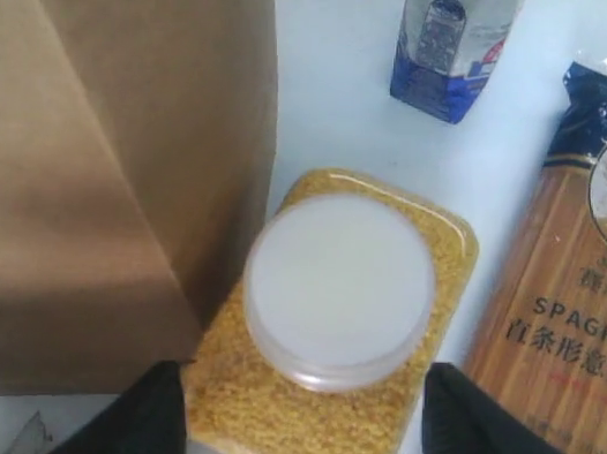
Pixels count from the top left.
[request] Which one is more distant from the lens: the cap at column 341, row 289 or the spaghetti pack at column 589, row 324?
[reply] the spaghetti pack
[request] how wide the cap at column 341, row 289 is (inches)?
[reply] 1.6 inches
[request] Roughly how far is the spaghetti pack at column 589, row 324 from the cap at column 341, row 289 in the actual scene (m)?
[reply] 0.165 meters
